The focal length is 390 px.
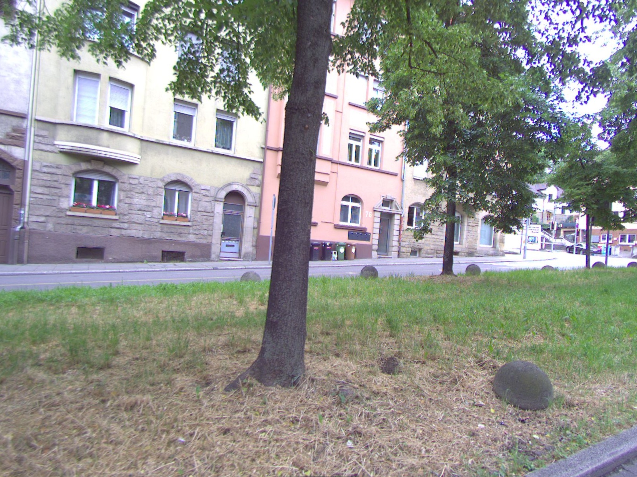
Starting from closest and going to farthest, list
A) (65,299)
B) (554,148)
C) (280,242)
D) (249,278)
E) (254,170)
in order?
1. (280,242)
2. (65,299)
3. (249,278)
4. (554,148)
5. (254,170)

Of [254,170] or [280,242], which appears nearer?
[280,242]

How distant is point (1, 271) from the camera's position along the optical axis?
39.9 feet

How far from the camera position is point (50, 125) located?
1480 centimetres

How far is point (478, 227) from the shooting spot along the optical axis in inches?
1108

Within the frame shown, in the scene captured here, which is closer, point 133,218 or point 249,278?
point 249,278

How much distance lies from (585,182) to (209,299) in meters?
14.1

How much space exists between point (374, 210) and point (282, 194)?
1944cm

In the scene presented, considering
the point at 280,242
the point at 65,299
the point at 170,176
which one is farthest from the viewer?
the point at 170,176

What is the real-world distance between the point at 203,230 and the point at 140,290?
11.3 metres

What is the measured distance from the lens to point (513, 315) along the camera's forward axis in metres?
5.98

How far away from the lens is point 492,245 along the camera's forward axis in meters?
27.8

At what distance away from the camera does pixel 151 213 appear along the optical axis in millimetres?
16595

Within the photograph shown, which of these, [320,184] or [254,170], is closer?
[254,170]

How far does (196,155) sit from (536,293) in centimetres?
1445

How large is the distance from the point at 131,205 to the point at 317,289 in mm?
11763

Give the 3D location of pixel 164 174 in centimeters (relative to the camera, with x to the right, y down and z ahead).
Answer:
(-655, -260, 1675)

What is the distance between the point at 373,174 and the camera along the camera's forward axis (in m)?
22.3

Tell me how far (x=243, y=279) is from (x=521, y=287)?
5.93 meters

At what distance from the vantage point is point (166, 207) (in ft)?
57.1

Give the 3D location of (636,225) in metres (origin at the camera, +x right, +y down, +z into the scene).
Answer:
(43.29, -1.71, 52.89)

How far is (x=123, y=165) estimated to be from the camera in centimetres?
1604

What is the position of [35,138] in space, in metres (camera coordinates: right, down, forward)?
(-10.37, -3.51, 14.55)
